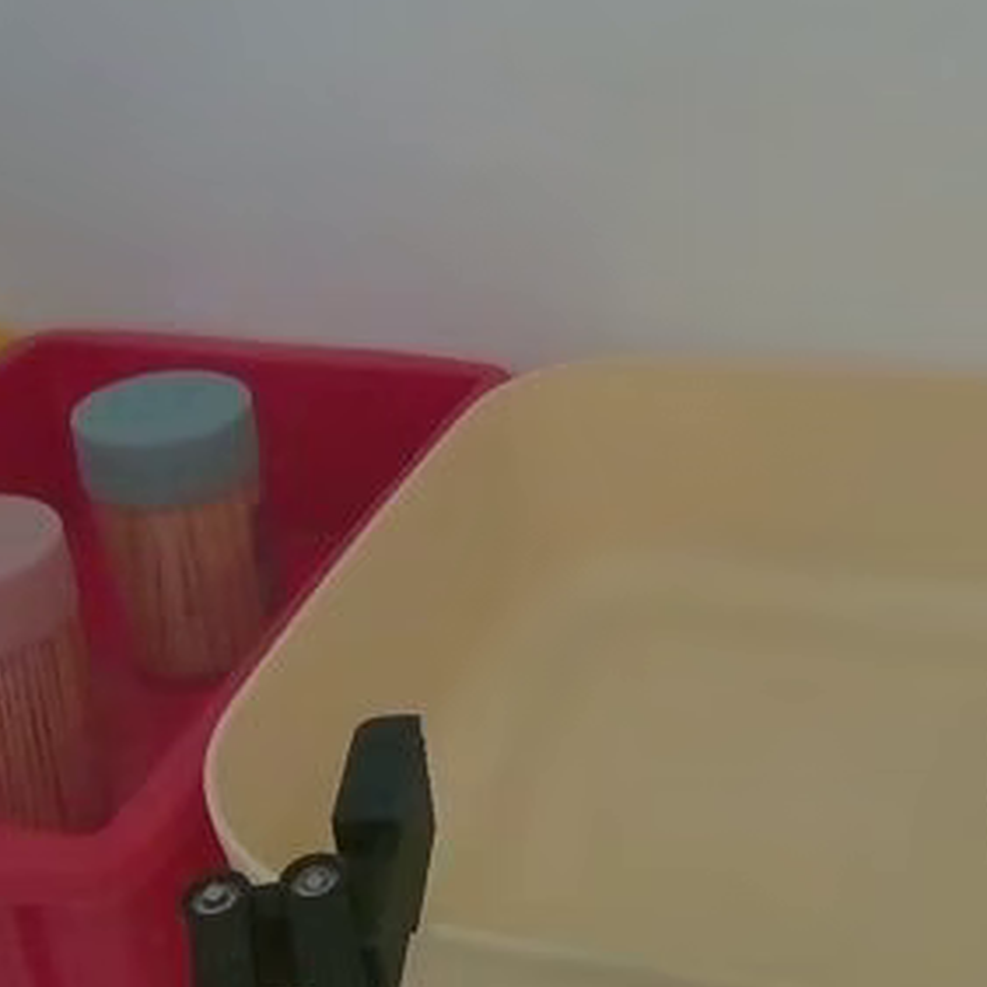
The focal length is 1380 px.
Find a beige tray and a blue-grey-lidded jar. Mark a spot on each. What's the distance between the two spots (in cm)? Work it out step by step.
Beige tray: pixel (708, 621), depth ~ 39.7 cm
Blue-grey-lidded jar: pixel (166, 439), depth ~ 36.7 cm
Difference in the image plane ~ 15.5 cm
Depth difference = 39.7 - 36.7 = 3.0 cm
Straight-line distance = sqrt(difference in the image plane**2 + depth difference**2) = sqrt(15.5**2 + 3.0**2) = 15.8 cm
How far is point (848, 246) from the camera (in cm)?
38.3
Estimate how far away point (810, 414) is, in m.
0.385
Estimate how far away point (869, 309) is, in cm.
38.8
